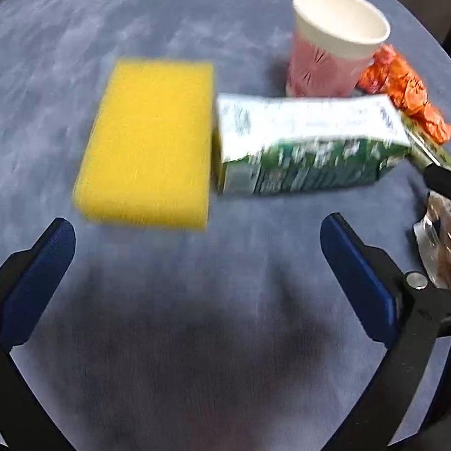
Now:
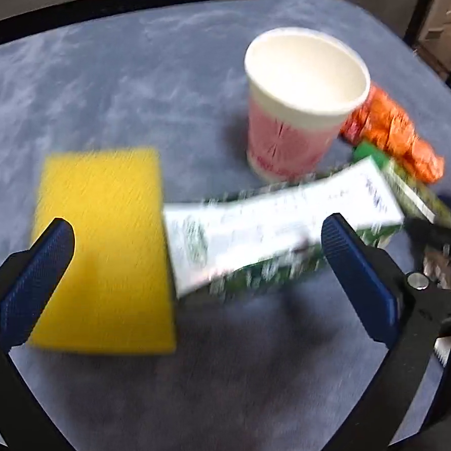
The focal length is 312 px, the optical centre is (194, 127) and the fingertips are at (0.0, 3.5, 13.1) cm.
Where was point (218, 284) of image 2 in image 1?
[255, 157]
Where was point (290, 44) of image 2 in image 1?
out of view
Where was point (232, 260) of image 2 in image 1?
[269, 137]
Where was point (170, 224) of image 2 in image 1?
[222, 107]
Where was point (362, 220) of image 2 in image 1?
[375, 133]
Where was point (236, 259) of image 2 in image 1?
[272, 137]
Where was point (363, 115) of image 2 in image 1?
[383, 74]
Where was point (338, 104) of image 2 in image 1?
[363, 39]
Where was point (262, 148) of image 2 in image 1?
[300, 75]
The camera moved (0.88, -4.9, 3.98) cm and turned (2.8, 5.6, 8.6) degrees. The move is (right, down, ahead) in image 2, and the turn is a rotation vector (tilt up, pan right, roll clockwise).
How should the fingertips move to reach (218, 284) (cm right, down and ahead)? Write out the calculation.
Same point in image 1: (255, 157)
Lens distortion: too large to triangulate
Depth ≈ 12.2 cm
Right of the camera ≈ 1.0 cm
Down from the camera ≈ 6.8 cm
From the fingertips = (right, down, depth) − fingertips = (1.0, 6.8, 12.2) − (0.0, 3.5, 13.1) = (1.0, 3.3, -0.9) cm
Between the fingers? no
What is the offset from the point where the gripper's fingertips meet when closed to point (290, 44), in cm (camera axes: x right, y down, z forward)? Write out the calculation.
Same point in image 1: out of view, so can't triangulate
Depth ≈ 17.1 cm
Right of the camera ≈ 5.6 cm
Down from the camera ≈ -4.8 cm
From the fingertips = (right, down, depth) − fingertips = (5.6, -4.8, 17.1) − (0.0, 3.5, 13.1) = (5.6, -8.3, 4.0) cm
Between the fingers? no
